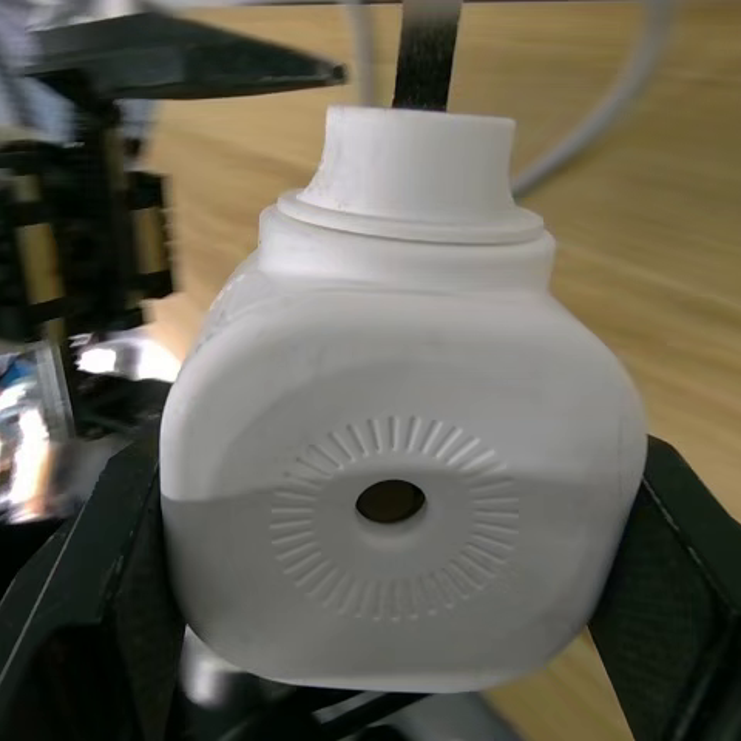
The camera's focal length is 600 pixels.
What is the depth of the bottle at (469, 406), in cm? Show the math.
Real size ≈ 5.3 cm
Opposite edges: (175, 384), (642, 419)
Size in pixels = √((642 - 175)² + (419 - 384)²) = 468 px
Depth = focal length × real size / size in pixels = 600 × 5.3 / 468 = 6.8 cm
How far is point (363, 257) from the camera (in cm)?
6.6
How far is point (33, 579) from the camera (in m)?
0.063
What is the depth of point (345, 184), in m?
0.068
